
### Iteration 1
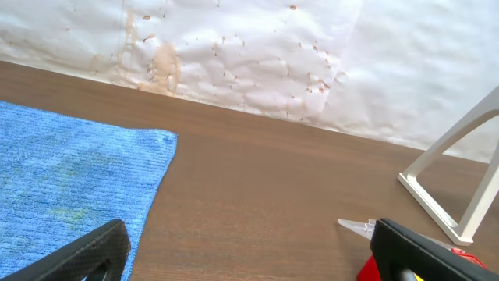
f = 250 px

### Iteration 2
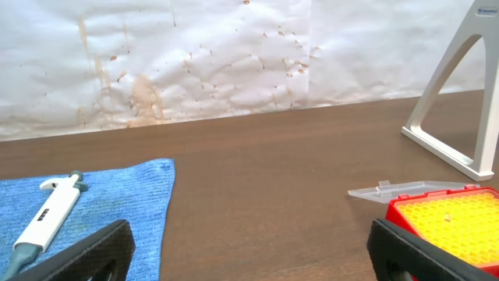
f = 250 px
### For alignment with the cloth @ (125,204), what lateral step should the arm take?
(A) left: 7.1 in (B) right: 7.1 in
A

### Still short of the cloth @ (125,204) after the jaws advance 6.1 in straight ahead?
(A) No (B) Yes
B

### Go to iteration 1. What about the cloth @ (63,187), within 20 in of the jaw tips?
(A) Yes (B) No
A

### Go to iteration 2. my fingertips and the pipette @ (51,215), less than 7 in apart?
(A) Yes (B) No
B

